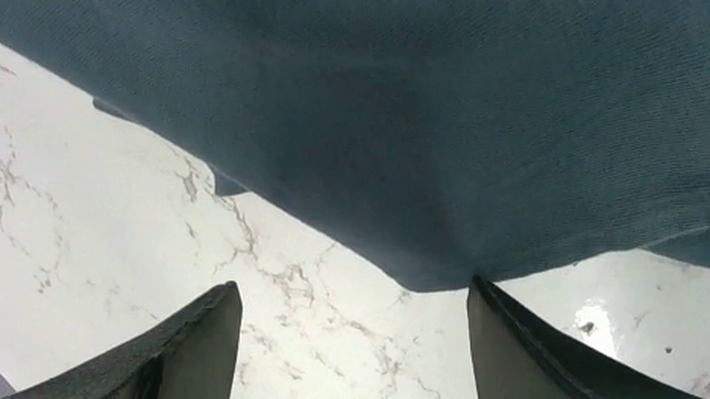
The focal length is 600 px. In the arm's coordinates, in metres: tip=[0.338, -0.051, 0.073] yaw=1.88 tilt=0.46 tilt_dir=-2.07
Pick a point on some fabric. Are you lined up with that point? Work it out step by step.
Fabric: pixel (495, 67)
Going straight down, the gripper lands at: (372, 257)
Gap right in the picture ≈ 0.028 m
Gap up in the picture ≈ 0.058 m
Picture right, in the arm's axes = (cos(yaw), sin(yaw)) = (cos(1.88), sin(1.88)) = (-0.304, 0.953)
Picture up, in the arm's axes = (-sin(yaw), cos(yaw)) = (-0.953, -0.304)
Move = gap right × picture right + gap up × picture up = 0.028 × (-0.304, 0.953) + 0.058 × (-0.953, -0.304) = (-0.064, 0.009) m
Goal = tip + move = (0.338, -0.051) + (-0.064, 0.009) = (0.274, -0.042) m
Distance to move = √((-0.064)² + 0.009²) = 0.065 m
Lined up (within 0.02 m)? 0.065 ≥ 0.02, so no
